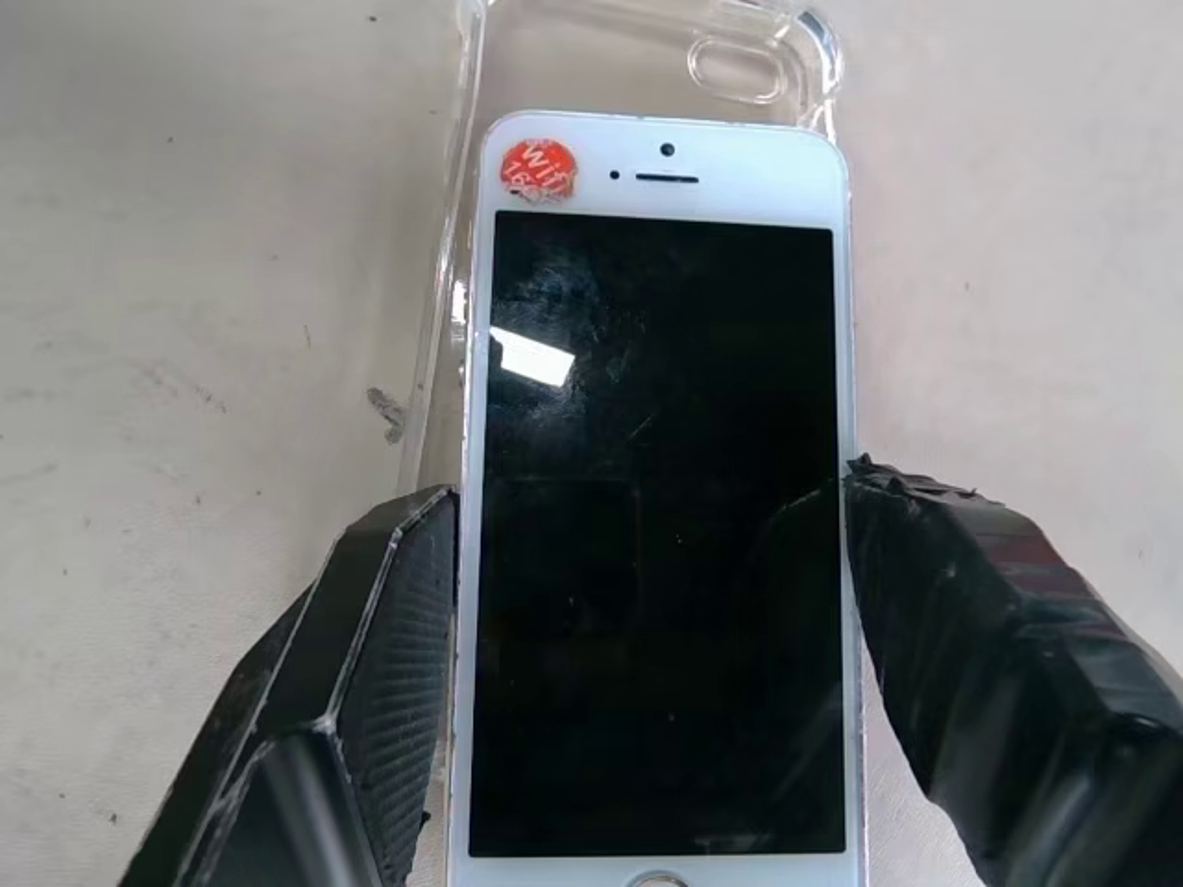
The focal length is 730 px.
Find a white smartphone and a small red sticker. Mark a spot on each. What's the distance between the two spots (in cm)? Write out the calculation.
White smartphone: at (658, 725), depth ≈ 9.2 cm
Small red sticker: at (540, 167), depth ≈ 10.3 cm
Offset in the image plane ≈ 7.6 cm
Depth offset = 10.3 − 9.2 = 1.1 cm
Straight-line distance = √(offset in the image plane² + depth offset²) = √(7.6² + 1.1²) = 7.7 cm
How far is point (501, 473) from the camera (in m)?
0.096
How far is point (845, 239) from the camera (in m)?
0.106
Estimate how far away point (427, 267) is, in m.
0.114
